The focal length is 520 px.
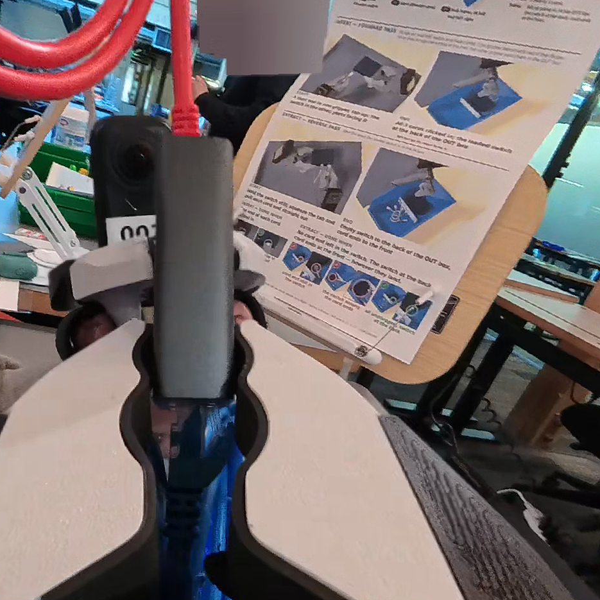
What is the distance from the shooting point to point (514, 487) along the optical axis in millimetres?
2240

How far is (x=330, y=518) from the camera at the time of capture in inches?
2.91

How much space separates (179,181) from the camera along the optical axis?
0.371ft

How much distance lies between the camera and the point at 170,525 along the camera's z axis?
0.372 feet

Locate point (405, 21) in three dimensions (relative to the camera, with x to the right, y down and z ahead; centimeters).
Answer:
(9.8, -29.1, 62.9)

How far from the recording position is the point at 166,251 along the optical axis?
0.11m

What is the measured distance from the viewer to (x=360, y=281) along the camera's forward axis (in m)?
0.58

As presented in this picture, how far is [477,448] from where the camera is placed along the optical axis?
8.749 feet

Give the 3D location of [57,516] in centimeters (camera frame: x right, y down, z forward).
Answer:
(-3.5, 3.2, 6.6)

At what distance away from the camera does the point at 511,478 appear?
2.45 meters

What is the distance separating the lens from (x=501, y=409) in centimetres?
326.2
